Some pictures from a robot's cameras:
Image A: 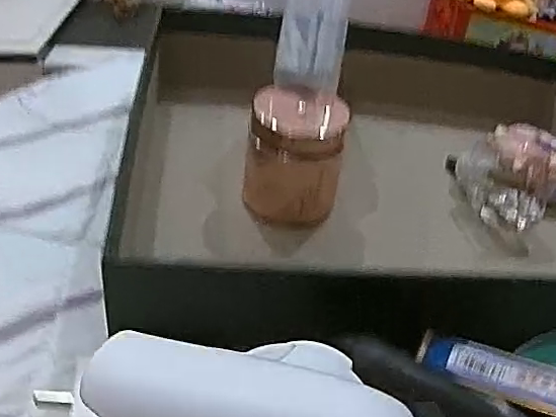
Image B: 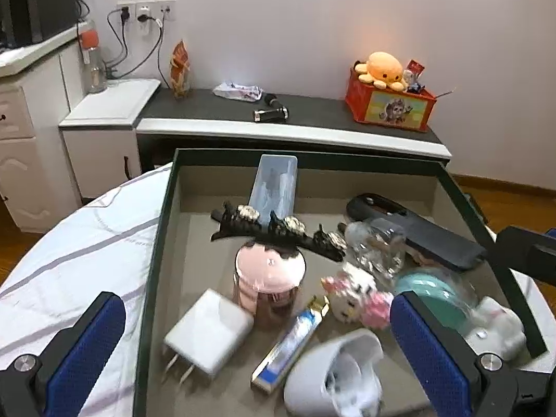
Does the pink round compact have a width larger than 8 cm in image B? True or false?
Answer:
false
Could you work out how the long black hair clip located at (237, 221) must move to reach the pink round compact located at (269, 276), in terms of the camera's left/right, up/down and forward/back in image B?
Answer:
right: 2.0 cm / down: 3.3 cm / back: 1.7 cm
